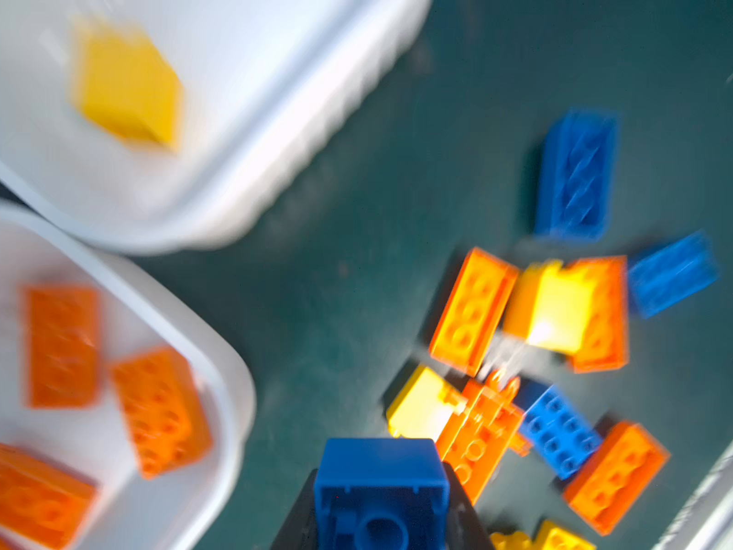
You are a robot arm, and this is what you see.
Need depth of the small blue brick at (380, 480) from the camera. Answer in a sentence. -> The depth is 6.7 cm.
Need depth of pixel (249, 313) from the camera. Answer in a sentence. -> The depth is 19.2 cm.
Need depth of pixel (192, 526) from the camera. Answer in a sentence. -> The depth is 12.7 cm.
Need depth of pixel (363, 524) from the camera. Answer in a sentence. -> The depth is 6.7 cm.
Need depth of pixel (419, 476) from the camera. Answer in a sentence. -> The depth is 6.8 cm.
